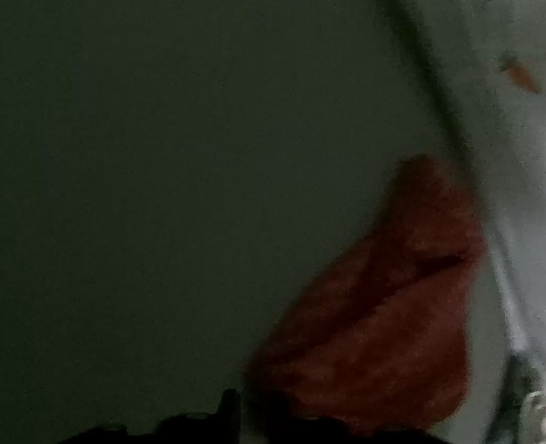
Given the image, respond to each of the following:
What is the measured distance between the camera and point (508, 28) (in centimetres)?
37.3

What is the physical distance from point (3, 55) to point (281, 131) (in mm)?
171

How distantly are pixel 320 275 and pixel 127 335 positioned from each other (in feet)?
0.454

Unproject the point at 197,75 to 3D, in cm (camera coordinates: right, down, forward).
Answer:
(-4.1, -8.4, 21.1)

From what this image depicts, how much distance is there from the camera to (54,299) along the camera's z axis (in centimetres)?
13.6

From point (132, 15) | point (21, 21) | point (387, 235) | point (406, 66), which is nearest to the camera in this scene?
point (21, 21)

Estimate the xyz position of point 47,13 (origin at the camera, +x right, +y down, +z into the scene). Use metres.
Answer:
(-0.104, -0.108, 0.150)

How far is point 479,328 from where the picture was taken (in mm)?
518

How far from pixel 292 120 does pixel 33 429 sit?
0.232 metres

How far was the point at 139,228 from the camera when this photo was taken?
172 mm

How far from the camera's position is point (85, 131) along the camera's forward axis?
0.160 meters

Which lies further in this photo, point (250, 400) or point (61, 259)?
point (250, 400)

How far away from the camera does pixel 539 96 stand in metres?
0.400

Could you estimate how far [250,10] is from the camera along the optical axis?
0.254 metres

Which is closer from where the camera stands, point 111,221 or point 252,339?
point 111,221

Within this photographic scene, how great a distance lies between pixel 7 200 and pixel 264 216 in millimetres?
140

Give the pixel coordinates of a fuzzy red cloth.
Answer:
[381,319]

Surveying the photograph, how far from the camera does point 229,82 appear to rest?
0.748 ft
